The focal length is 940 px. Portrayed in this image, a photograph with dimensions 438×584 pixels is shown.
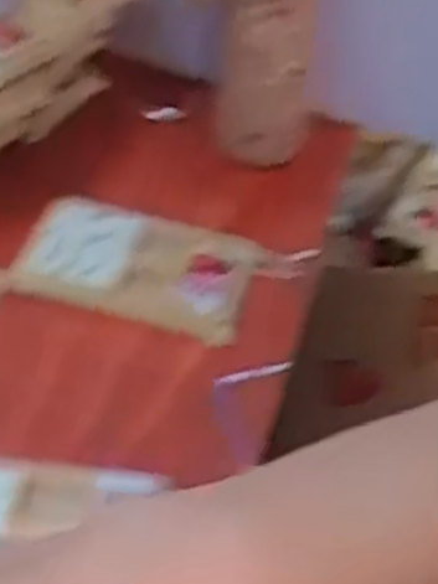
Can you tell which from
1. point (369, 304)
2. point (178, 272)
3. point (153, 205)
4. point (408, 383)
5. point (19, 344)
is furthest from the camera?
point (408, 383)

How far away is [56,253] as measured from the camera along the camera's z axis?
0.578 m

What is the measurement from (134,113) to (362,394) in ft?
1.126

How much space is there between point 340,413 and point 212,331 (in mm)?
353

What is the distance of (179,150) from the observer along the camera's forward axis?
641mm

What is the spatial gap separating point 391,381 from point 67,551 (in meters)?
0.624

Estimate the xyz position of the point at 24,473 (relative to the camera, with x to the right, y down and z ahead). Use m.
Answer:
(-0.096, 0.089, 0.454)

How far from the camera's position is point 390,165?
85.3 centimetres

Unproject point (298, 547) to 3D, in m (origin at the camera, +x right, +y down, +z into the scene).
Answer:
(0.026, 0.082, 0.298)

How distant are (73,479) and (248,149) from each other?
0.912 feet

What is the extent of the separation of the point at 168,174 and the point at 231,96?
6.8cm

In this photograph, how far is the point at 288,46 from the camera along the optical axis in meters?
0.598

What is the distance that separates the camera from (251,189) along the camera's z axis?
2.161 feet

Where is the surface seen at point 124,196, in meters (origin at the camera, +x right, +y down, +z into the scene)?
(-0.065, -0.065, 0.655)

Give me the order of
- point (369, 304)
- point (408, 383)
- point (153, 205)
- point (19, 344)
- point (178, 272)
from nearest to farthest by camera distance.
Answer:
point (19, 344) → point (178, 272) → point (153, 205) → point (369, 304) → point (408, 383)

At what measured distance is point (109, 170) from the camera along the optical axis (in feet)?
2.116

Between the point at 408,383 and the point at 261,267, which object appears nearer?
the point at 261,267

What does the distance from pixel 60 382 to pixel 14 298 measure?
0.190 ft

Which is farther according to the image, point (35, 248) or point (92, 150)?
point (92, 150)

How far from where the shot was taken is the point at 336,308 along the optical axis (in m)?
0.766

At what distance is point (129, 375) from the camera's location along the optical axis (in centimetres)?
53.3

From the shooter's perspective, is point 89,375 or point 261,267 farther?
point 261,267

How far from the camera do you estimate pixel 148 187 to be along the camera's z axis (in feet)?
2.128
